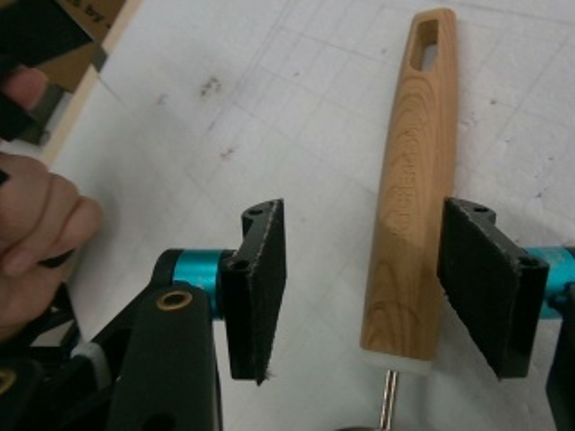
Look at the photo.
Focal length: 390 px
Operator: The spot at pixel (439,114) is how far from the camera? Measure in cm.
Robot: 12.3 centimeters from the camera.
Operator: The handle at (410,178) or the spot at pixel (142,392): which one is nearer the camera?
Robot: The spot at pixel (142,392) is closer to the camera.
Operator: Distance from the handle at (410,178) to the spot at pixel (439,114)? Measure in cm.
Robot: Just about 2.5 centimeters.
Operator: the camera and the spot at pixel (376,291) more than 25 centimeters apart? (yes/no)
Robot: No
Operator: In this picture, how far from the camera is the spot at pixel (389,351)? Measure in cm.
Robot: 10.7 centimeters from the camera.
